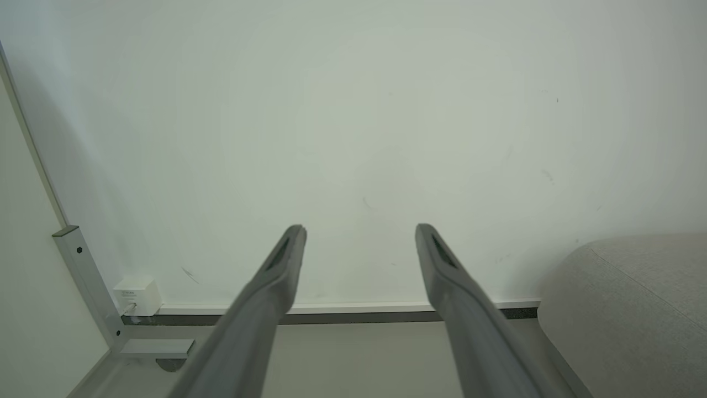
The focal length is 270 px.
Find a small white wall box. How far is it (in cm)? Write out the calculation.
Pixel: (136, 291)
Edges: (136, 276), (139, 315)
Apparent size = sqrt((139 - 136)^2 + (315 - 276)^2) = 39 px
Physical size: about 10.6 cm
Distance from the camera = focal length * physical size / apparent size = 270 * 10.6 / 39 = 73.4 cm
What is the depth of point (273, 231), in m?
0.672
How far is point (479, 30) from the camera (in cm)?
51.3
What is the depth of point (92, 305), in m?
0.556
